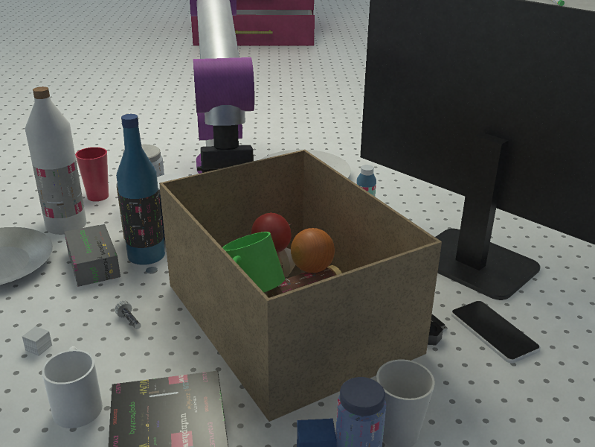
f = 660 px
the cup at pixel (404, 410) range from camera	884 millimeters.
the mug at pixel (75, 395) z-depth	933 millimeters.
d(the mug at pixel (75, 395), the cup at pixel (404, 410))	459 millimeters.
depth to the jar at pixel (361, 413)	832 millimeters.
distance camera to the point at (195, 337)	1141 millimeters.
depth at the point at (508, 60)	1139 millimeters.
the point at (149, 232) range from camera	1303 millimeters.
